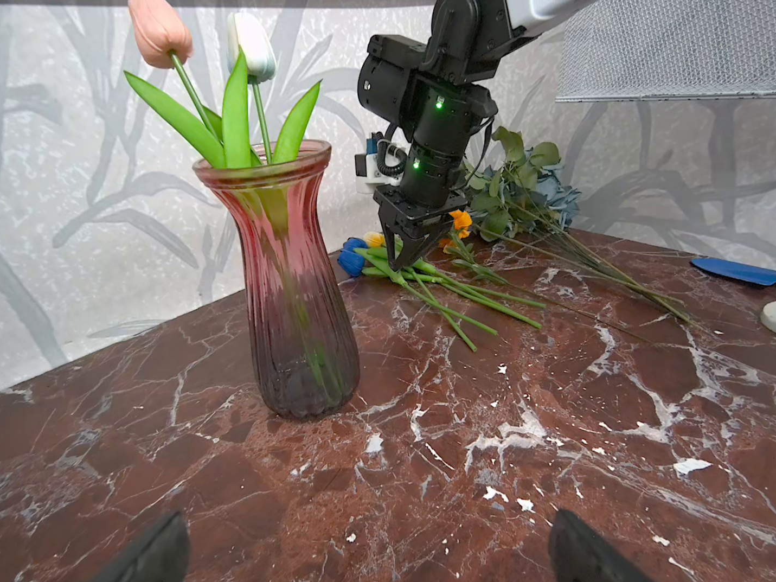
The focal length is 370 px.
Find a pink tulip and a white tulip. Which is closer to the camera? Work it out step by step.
Pink tulip: pixel (161, 32), depth ≈ 23.9 cm
White tulip: pixel (248, 37), depth ≈ 26.9 cm
Comparison: 23.9 < 26.9
Answer: pink tulip
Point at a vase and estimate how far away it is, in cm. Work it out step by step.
Pixel: (302, 340)
Edge pixels: (263, 165), (314, 417)
Span in the image = √((314 − 263)² + (417 − 165)²) = 257 px
Physical span ≈ 20.6 cm
Depth = focal length × physical span / span in the image = 370 × 20.6 / 257 = 29.7 cm
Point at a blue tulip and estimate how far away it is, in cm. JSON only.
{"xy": [350, 261], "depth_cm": 58.2}
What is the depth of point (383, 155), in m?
0.44
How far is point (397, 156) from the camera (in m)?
0.44
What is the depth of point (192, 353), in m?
0.46
